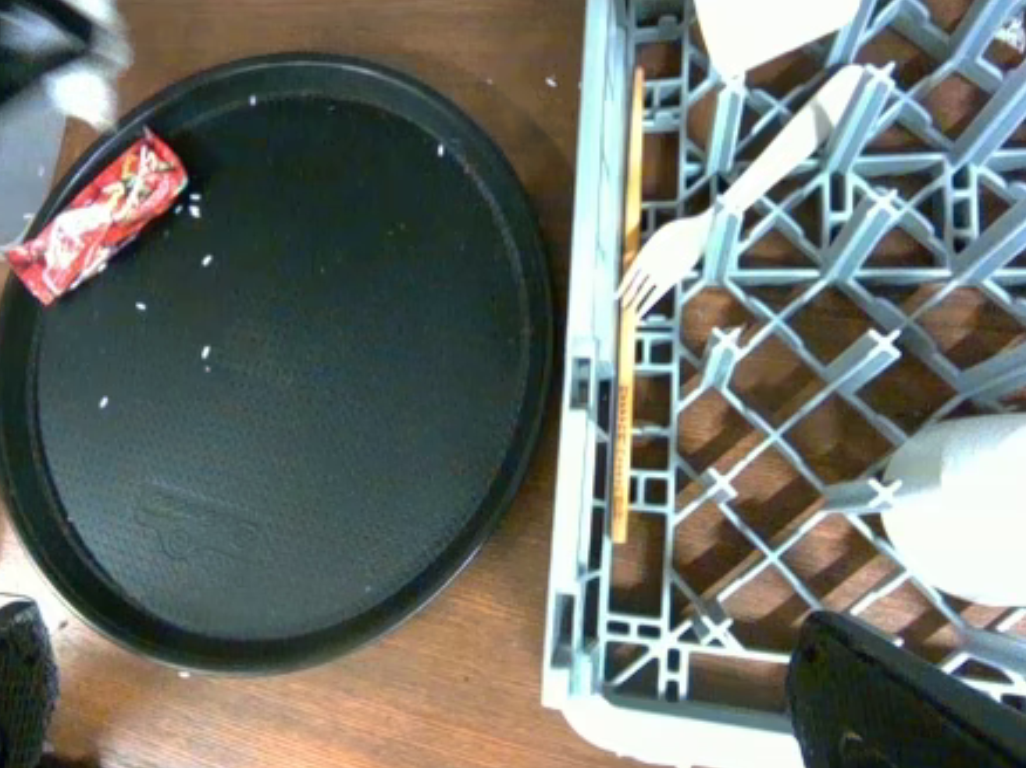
1. The red crinkled wrapper at <59, 258>: how wide? Tell me briefly.
To grasp the red crinkled wrapper at <59, 258>, the gripper must open about 4.3 centimetres.
2. How much does the red crinkled wrapper at <59, 258> measure along its longest side? Tell me briefly.
Along its longest axis, the red crinkled wrapper at <59, 258> measures 12.8 centimetres.
